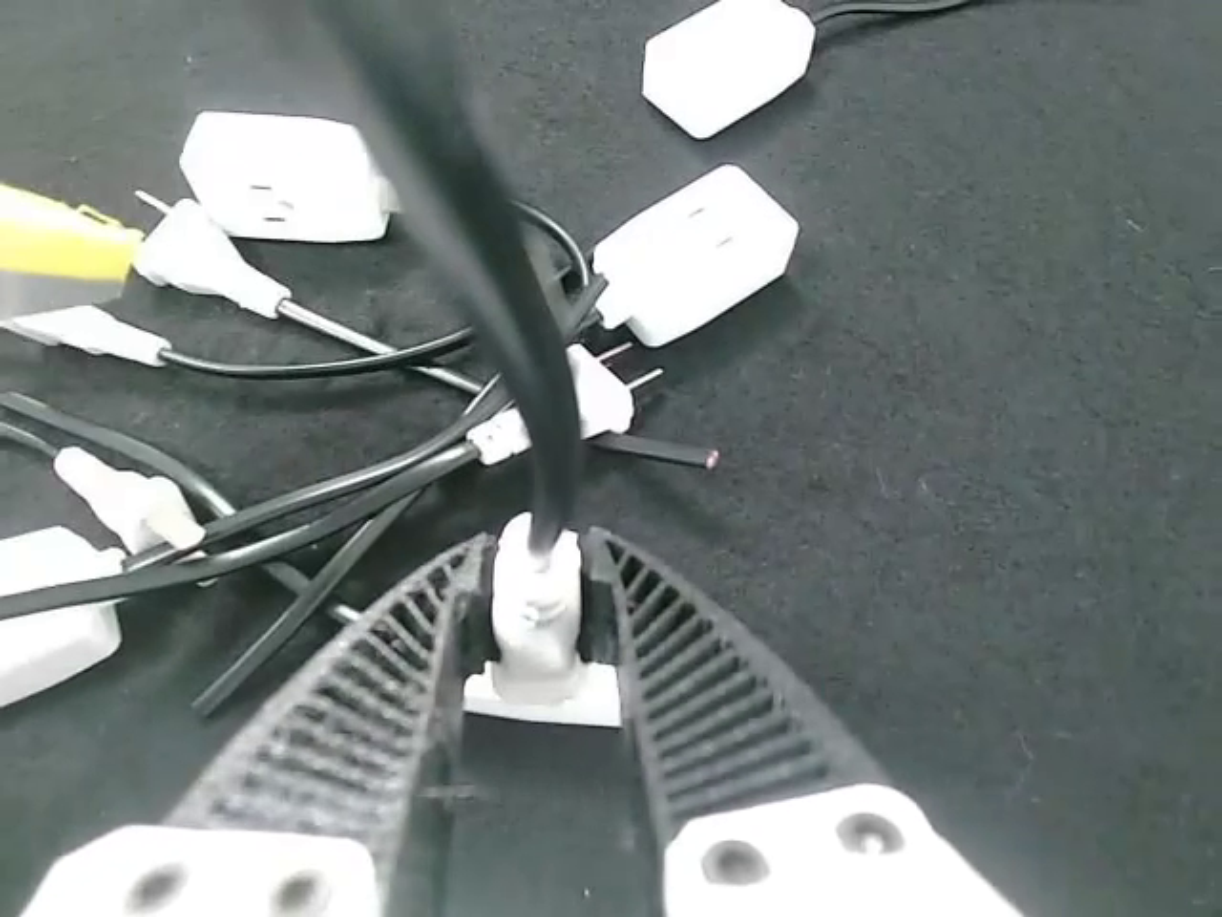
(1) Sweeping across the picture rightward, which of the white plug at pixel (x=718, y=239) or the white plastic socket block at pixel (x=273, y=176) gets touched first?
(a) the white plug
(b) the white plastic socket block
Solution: (b) the white plastic socket block
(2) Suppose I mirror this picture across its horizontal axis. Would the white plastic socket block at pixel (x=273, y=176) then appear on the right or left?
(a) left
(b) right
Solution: (a) left
